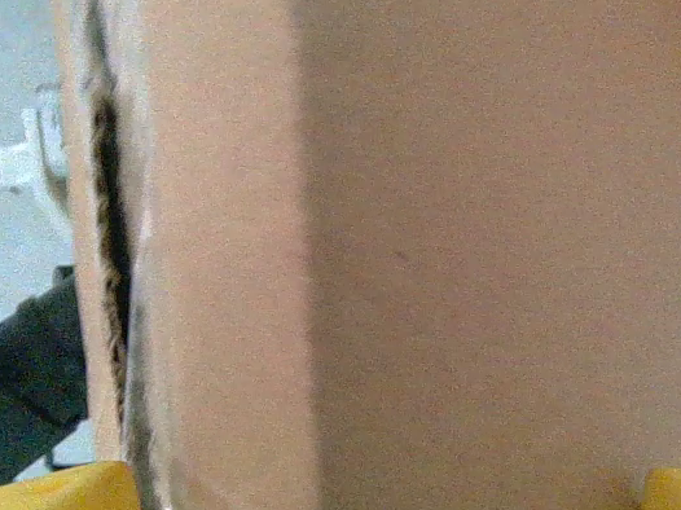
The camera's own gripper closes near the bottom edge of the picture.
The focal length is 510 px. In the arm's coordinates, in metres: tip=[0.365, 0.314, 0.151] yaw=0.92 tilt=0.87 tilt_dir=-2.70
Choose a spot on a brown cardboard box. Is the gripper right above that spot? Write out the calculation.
Brown cardboard box: pixel (490, 237)
Going straight down, the gripper lands at: (388, 490)
Offset right in the picture ≈ 0.010 m
Offset up in the picture ≈ 0.046 m
Picture right, in the arm's axes = (cos(yaw), sin(yaw)) = (cos(0.92), sin(0.92)) = (0.606, 0.796)
Picture up, in the arm's axes = (-sin(yaw), cos(yaw)) = (-0.796, 0.606)
Move = offset right · picture right + offset up · picture up = 0.010 · (0.606, 0.796) + 0.046 · (-0.796, 0.606) = (-0.031, 0.036) m
Goal = tip + move = (0.365, 0.314) + (-0.031, 0.036) = (0.334, 0.350) m
Length of the move = √((-0.031)² + 0.036²) = 0.048 m
Lined up (within 0.02 m)? 0.048 ≥ 0.02, so no
